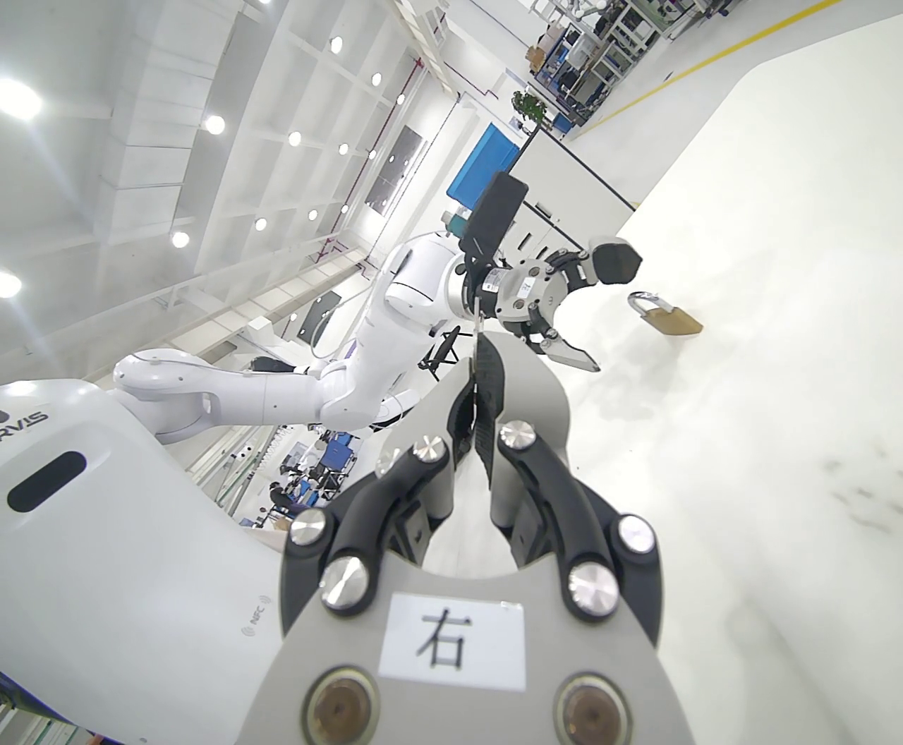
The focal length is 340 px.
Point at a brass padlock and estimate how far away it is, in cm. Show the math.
Position in the image: (672, 322)
Opposite edges: (628, 297), (695, 334)
Apparent span = √((695 − 628)² + (334 − 297)²) = 77 px
Actual span ≈ 6.4 cm
Depth = focal length × actual span / apparent span = 340 × 6.4 / 77 = 28.3 cm
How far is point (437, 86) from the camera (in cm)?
503.3
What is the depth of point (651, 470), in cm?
25.5
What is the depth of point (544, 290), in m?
0.319
